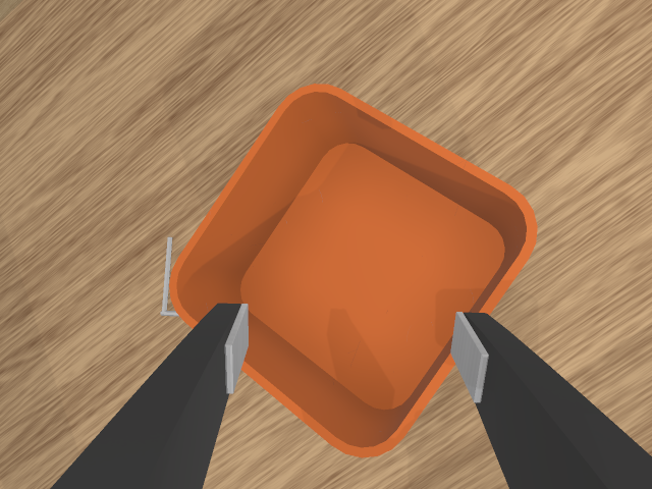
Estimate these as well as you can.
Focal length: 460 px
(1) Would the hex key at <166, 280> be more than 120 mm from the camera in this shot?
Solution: Yes
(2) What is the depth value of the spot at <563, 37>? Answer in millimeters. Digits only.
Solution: 265
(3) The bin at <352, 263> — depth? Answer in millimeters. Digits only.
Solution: 276
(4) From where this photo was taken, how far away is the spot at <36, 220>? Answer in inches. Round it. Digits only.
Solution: 13
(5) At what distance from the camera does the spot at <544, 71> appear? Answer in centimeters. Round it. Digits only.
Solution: 27
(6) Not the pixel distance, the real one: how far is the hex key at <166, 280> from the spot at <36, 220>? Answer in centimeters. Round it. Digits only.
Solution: 12
